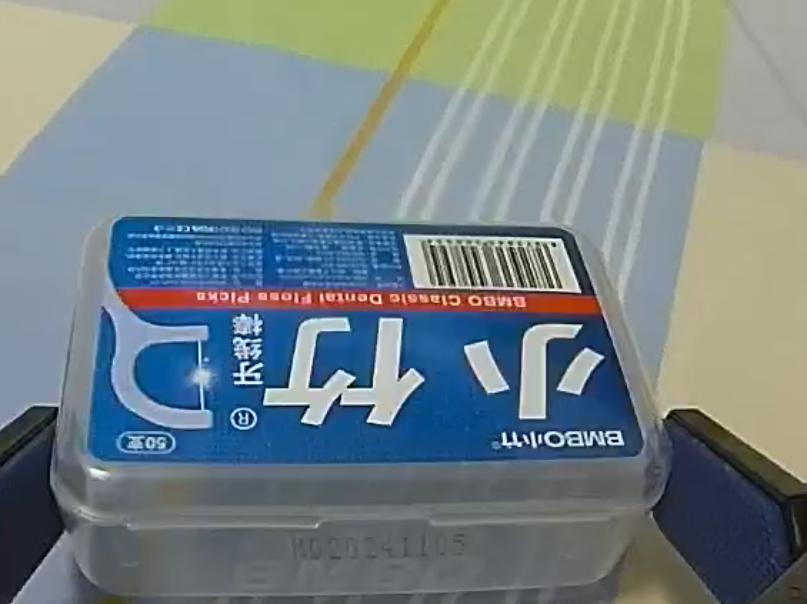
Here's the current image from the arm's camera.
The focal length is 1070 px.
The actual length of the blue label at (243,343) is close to 0.067 metres.
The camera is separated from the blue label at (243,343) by 0.131 metres.
